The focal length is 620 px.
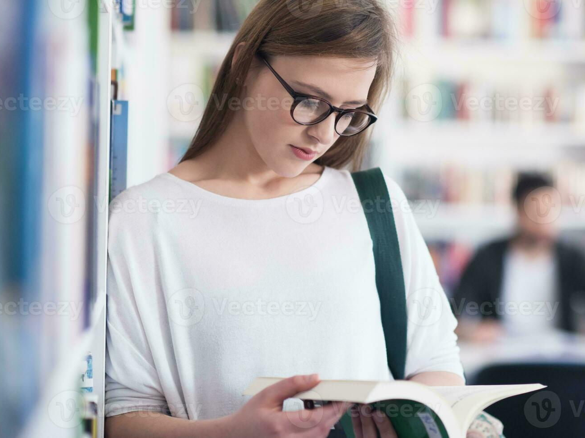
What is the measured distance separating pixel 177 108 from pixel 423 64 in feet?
4.42

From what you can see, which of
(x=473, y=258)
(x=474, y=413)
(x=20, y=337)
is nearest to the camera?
(x=20, y=337)

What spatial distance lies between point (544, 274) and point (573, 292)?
0.16m

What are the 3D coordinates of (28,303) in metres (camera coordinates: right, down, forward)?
(-0.23, 0.07, 0.54)

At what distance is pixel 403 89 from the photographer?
3325mm

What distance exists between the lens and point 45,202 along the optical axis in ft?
1.91

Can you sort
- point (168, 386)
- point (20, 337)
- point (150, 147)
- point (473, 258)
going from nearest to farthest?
point (20, 337)
point (168, 386)
point (150, 147)
point (473, 258)

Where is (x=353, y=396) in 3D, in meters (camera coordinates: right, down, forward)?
(0.07, 0.19, 0.68)

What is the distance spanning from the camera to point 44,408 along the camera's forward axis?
0.59 meters

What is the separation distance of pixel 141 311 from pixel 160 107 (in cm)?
213

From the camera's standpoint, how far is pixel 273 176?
111cm

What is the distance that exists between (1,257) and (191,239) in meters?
0.50

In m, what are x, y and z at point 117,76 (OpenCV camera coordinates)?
(-0.32, -0.26, 1.14)

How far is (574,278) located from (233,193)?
8.27 feet

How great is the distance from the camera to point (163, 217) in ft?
3.22

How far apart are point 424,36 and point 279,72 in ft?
8.60

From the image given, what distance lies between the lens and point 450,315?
1.15m

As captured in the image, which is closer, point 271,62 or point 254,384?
point 254,384

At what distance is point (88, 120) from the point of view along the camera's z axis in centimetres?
78

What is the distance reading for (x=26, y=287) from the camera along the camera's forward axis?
0.54m

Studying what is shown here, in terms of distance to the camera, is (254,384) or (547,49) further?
(547,49)

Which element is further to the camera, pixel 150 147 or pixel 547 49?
pixel 547 49

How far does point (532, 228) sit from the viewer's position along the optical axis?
10.0ft
